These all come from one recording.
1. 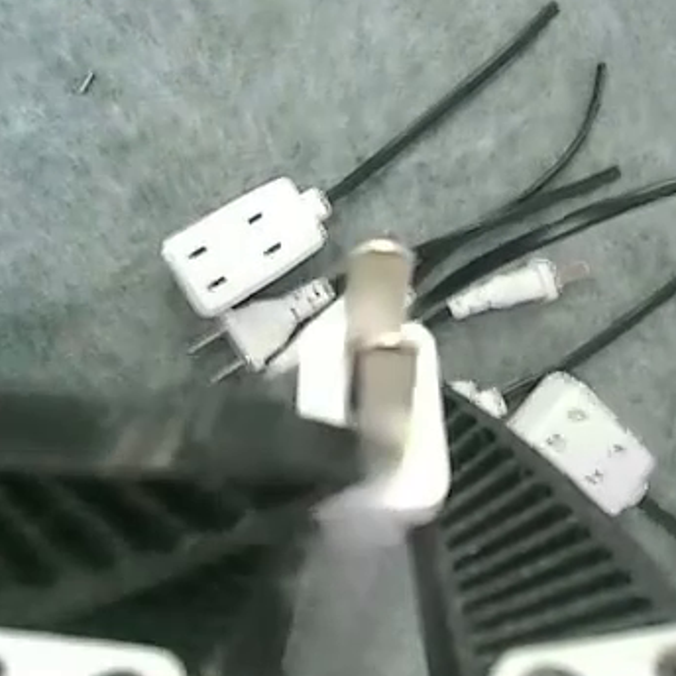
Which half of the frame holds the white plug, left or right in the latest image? right
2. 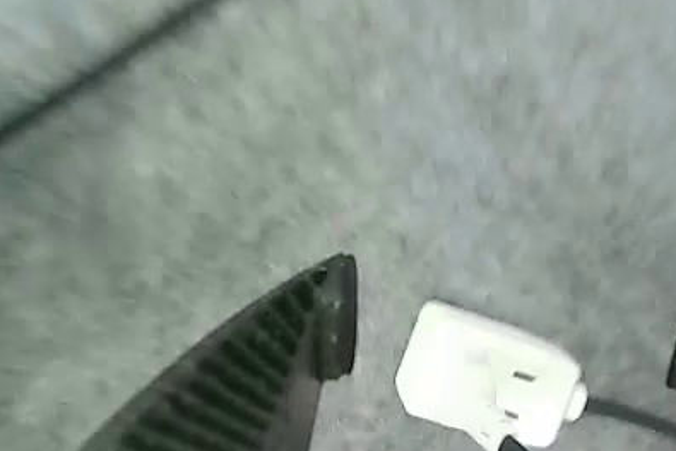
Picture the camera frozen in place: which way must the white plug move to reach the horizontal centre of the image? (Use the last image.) left
